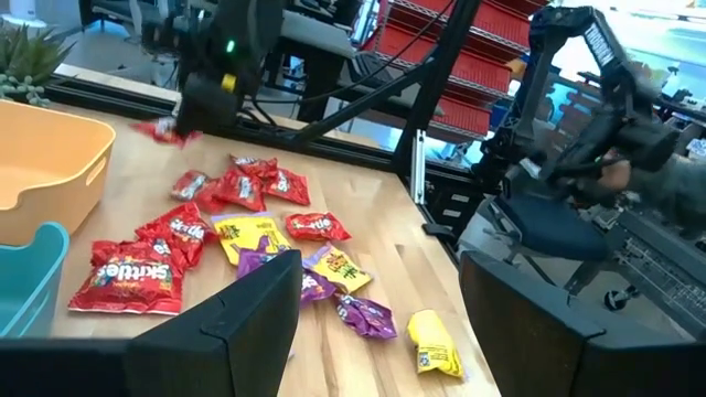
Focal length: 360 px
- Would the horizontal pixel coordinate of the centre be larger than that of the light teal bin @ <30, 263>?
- yes
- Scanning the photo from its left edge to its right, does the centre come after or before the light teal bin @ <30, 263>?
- after
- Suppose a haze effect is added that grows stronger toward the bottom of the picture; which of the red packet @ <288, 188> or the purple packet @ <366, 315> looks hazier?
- the purple packet
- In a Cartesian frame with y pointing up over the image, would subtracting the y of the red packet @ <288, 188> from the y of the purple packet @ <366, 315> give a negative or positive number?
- negative
